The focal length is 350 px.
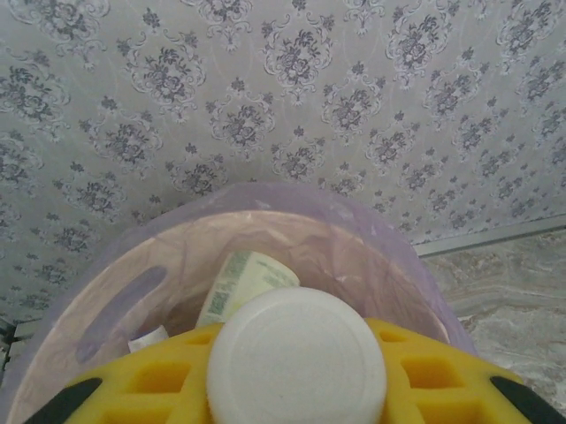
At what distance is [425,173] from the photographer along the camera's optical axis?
47.7cm

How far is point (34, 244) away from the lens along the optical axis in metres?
0.420

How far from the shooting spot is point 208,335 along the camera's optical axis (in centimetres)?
8.2

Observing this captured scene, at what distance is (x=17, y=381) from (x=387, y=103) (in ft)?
1.269

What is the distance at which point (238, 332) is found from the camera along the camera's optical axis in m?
0.070

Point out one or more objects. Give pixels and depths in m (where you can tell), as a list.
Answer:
- end-on bottle (296,353): 0.067 m
- green-labelled bottle (237,284)
- lilac bag liner (371,231): 0.255 m

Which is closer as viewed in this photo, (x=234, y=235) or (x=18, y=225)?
(x=234, y=235)

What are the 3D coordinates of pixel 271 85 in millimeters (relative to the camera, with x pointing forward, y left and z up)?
(326, 14, 120)

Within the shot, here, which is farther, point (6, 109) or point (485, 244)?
point (485, 244)

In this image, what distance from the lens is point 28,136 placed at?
0.313 m

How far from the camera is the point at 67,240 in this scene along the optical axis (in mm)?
429

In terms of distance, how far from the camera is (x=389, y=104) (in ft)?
1.224

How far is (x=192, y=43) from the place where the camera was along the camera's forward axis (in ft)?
0.926

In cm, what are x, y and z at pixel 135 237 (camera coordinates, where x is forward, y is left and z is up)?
(26.4, 11.6, -1.9)

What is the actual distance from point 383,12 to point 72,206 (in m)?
0.375

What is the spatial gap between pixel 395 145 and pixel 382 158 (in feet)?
0.076

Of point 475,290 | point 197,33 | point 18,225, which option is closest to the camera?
point 197,33

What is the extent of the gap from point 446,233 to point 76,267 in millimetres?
592
